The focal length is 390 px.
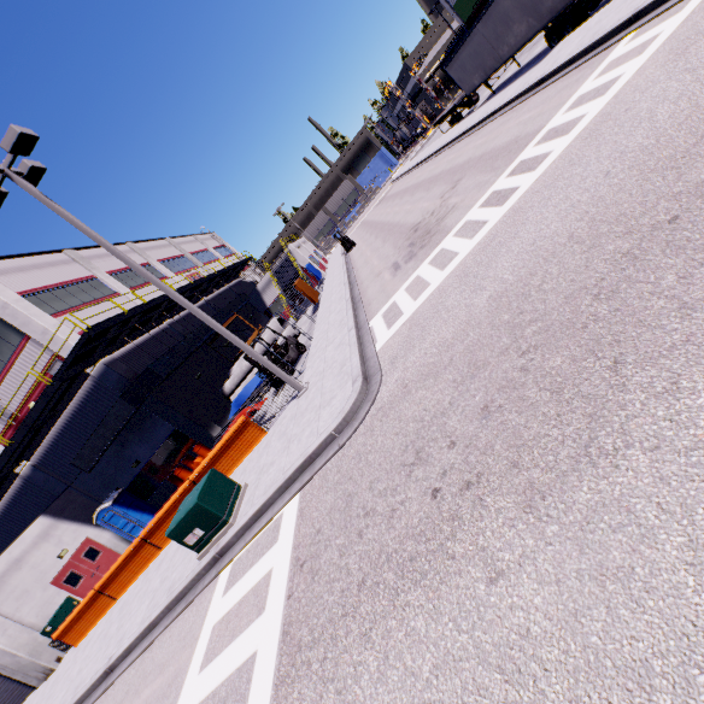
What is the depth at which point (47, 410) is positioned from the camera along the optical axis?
19715 mm

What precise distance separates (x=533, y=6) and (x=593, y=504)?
23567mm

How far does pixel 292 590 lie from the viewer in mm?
5774

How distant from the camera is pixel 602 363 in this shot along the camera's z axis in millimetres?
3803

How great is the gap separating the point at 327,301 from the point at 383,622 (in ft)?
68.7

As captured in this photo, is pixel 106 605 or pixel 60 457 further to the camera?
pixel 60 457

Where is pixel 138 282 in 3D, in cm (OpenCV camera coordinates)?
(-1645, -530, 3048)

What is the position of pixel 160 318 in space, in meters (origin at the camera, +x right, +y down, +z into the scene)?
(-13.48, -2.30, 27.87)

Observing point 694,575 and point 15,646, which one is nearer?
point 694,575

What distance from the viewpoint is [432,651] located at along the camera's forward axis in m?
3.25

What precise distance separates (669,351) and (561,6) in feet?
68.6

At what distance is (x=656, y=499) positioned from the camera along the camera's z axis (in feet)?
8.60

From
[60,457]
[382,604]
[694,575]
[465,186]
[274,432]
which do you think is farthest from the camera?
[60,457]

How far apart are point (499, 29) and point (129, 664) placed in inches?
1210

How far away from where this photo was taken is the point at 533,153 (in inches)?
407

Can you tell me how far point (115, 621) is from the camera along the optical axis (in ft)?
43.2

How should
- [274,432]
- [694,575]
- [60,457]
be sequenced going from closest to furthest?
[694,575] → [274,432] → [60,457]

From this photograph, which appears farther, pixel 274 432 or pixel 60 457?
pixel 60 457

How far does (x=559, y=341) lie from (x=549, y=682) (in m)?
3.33

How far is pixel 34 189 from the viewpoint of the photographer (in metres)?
10.6

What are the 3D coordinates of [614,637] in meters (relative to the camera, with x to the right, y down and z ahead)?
(1.64, 1.78, 2.32)

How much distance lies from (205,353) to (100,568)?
559 inches

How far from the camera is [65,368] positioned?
57.1ft
